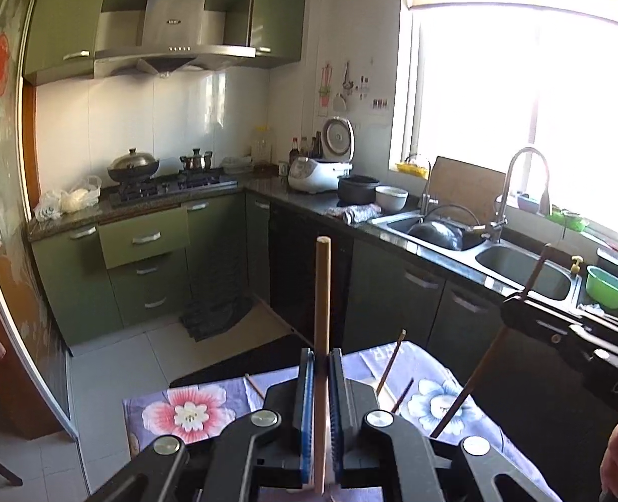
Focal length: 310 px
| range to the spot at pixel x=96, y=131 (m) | 1.53 |
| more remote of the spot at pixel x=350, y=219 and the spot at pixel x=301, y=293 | spot at pixel x=301, y=293 |
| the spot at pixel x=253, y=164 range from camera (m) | 2.28 |
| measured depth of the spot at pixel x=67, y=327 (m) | 1.32 |
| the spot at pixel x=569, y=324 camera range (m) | 0.12 |
